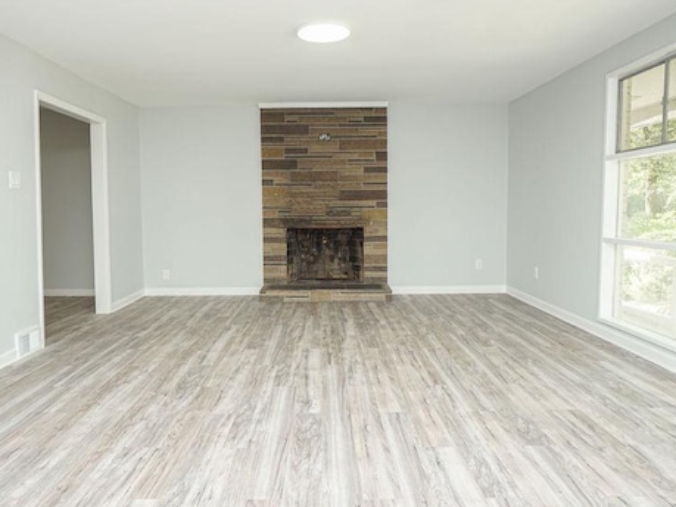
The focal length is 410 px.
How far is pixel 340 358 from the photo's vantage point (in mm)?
3161

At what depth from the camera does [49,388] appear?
8.52ft

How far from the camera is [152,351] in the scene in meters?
3.28

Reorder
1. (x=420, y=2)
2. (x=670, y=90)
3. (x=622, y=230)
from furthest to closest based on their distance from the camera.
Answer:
(x=622, y=230), (x=670, y=90), (x=420, y=2)

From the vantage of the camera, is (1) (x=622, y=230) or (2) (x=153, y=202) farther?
(2) (x=153, y=202)

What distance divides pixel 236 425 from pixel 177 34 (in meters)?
2.72

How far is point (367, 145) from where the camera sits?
527cm

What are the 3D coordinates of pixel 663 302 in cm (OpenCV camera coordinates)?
(253, 37, 334)

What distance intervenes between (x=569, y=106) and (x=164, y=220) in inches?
193

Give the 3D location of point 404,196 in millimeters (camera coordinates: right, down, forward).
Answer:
(872, -772, 5464)

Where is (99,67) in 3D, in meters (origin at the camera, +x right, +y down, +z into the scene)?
(-2.20, -1.72, 3.55)

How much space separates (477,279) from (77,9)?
5.12 m

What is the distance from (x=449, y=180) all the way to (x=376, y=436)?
4085 mm

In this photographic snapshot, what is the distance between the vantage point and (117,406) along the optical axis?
7.73ft

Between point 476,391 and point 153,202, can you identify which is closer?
point 476,391

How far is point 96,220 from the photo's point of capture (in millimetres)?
4412

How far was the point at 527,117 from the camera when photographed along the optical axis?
490 cm

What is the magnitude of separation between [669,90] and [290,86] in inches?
130

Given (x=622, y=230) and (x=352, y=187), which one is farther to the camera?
(x=352, y=187)

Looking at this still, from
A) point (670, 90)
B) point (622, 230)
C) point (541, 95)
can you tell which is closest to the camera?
point (670, 90)

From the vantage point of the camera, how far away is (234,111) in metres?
5.24

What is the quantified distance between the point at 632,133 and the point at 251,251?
4219 millimetres

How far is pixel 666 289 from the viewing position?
3.30 meters
